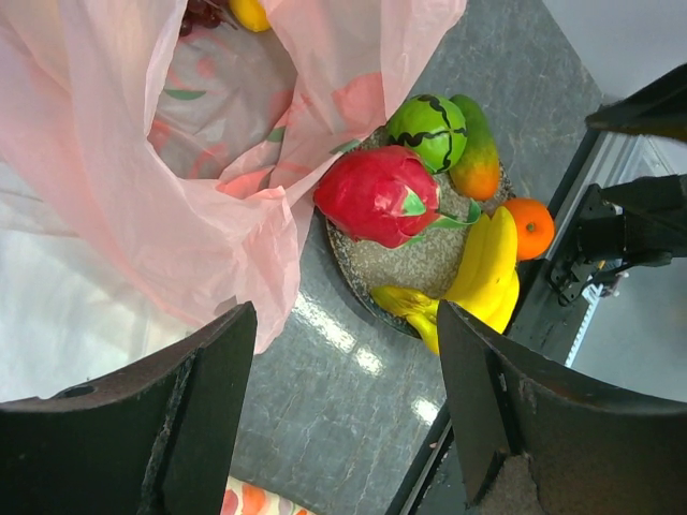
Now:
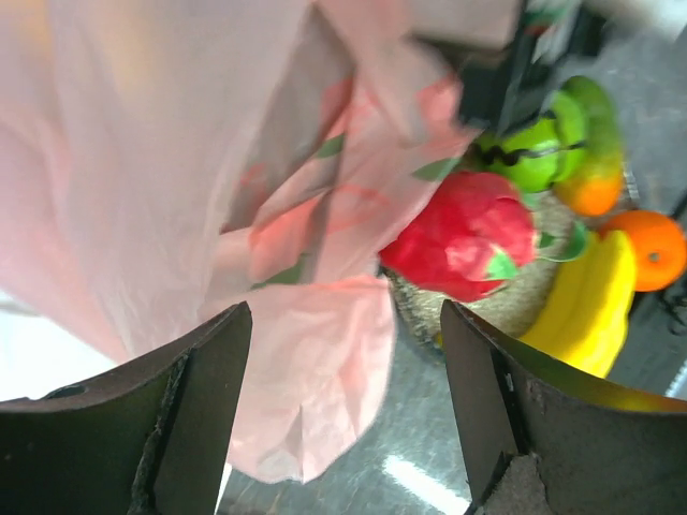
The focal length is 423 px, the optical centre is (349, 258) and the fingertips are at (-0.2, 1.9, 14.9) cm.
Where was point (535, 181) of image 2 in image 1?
[434, 158]
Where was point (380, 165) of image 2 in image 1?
[310, 148]
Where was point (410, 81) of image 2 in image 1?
[328, 85]
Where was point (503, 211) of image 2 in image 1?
[412, 167]
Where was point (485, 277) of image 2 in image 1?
[403, 213]
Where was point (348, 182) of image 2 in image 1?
[287, 160]
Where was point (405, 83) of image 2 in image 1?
[325, 86]
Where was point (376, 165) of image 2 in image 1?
[307, 148]
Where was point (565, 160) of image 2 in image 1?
[454, 141]
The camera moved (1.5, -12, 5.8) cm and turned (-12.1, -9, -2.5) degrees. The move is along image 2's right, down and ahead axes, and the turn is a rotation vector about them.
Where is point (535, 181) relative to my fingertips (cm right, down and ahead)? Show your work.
Same point in image 1: (434, 158)
Lens distortion: small
Without the rotation = (434, 158) rotated by (12.1, 9, 2.5) degrees = (523, 55)
Parallax in y = 55 − 181 = -126 px
Pixels from centre = 55 − 258 = -203 px
Depth = (focal length × move down − pixels from centre × move ahead) ÷ parallax = (423 × (-12) − (-203) × 5.8) ÷ (-126) = (-5076 − (-1177.4)) ÷ (-126) = -3898.6 ÷ (-126) = 30.9 cm
Right of the camera = (x − centre x) × depth ÷ focal length = (535 − 349) × 30.9 ÷ 423 = 13.6 cm
Down from the camera = (y − centre y) × depth ÷ focal length = (181 − 258) × 30.9 ÷ 423 = -5.6 cm
Offset = (right, down, depth) − fingertips = (13.6, -5.6, 30.9) − (-0.2, 1.9, 14.9) = (13.8, -7.5, 16.0) cm
Between the fingers? no
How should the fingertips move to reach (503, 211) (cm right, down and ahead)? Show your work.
Same point in image 1: (412, 167)
Lens distortion: small
Without the rotation = (412, 167) rotated by (12.1, 9, 2.5) degrees = (496, 66)
Parallax in y = 66 − 211 = -145 px
Pixels from centre = 66 − 258 = -192 px
Depth = (focal length × move down − pixels from centre × move ahead) ÷ parallax = (423 × (-12) − (-192) × 5.8) ÷ (-145) = (-5076 − (-1113.6)) ÷ (-145) = -3962.4 ÷ (-145) = 27.3 cm
Right of the camera = (x − centre x) × depth ÷ focal length = (503 − 349) × 27.3 ÷ 423 = 9.9 cm
Down from the camera = (y − centre y) × depth ÷ focal length = (211 − 258) × 27.3 ÷ 423 = -3.0 cm
Offset = (right, down, depth) − fingertips = (9.9, -3.0, 27.3) − (-0.2, 1.9, 14.9) = (10.1, -4.9, 12.4) cm
Between the fingers? no
